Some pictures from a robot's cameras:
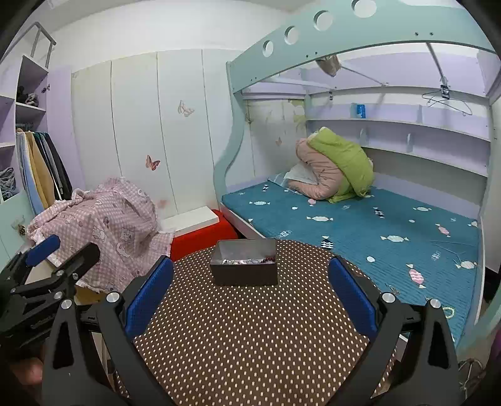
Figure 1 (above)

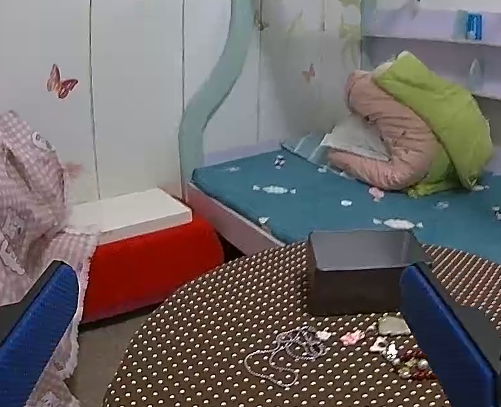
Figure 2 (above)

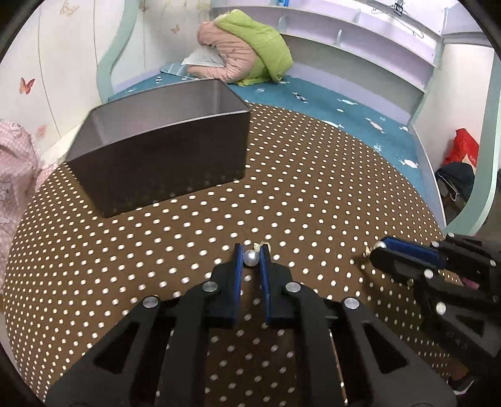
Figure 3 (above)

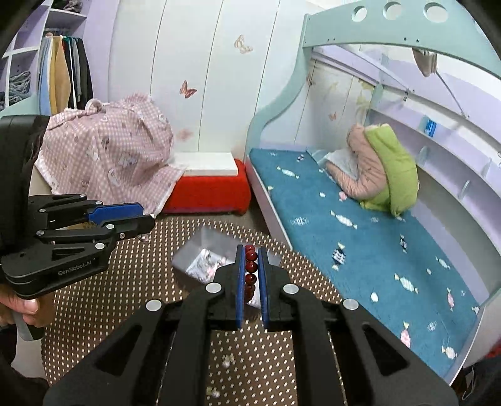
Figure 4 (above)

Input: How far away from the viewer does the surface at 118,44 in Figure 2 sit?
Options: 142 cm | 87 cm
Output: 142 cm
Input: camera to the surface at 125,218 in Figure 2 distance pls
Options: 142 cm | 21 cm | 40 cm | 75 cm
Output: 142 cm
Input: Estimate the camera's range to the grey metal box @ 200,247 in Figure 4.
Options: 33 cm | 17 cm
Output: 33 cm
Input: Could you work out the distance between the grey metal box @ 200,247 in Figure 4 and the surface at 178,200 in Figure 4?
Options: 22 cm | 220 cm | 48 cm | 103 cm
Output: 103 cm
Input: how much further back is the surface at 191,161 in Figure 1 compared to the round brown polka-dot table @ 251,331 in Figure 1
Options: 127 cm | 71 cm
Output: 127 cm
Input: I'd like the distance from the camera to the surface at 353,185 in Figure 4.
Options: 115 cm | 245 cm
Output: 115 cm
